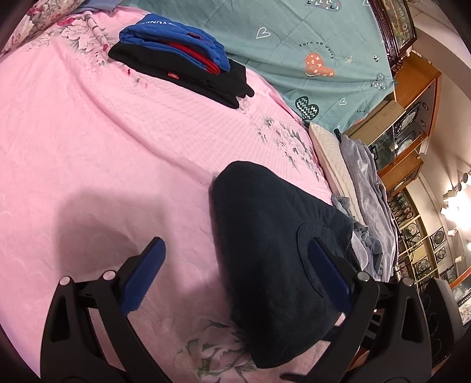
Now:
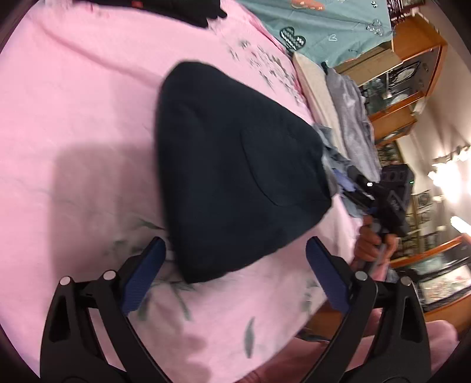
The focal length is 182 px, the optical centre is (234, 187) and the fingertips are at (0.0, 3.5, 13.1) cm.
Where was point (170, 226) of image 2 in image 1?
[239, 325]
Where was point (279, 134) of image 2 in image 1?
[319, 228]
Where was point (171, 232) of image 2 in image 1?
[237, 329]
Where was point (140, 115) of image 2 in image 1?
[196, 216]
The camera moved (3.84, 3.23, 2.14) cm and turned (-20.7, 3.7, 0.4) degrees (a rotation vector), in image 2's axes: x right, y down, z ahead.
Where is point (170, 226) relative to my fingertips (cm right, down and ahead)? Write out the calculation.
Match in image 1: (239, 325)
Lens distortion: too large to triangulate
Estimated depth ~ 11.4 cm
Right of the camera ~ -4.3 cm
Down from the camera ~ 2.6 cm
Offset = (right, down, depth) - fingertips = (-4.3, 2.6, 11.4) - (0.0, 3.5, 13.1) = (-4.3, -0.9, -1.7) cm
Would the fingertips close on that exact spot? maybe
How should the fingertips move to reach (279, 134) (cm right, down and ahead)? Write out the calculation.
Match in image 1: (319, 228)
Lens distortion: too large to triangulate
Estimated depth ~ 18.1 cm
Right of the camera ~ 4.6 cm
Down from the camera ~ -5.6 cm
Offset = (right, down, depth) - fingertips = (4.6, -5.6, 18.1) - (0.0, 3.5, 13.1) = (4.6, -9.1, 5.0) cm
Would the fingertips close on that exact spot? no
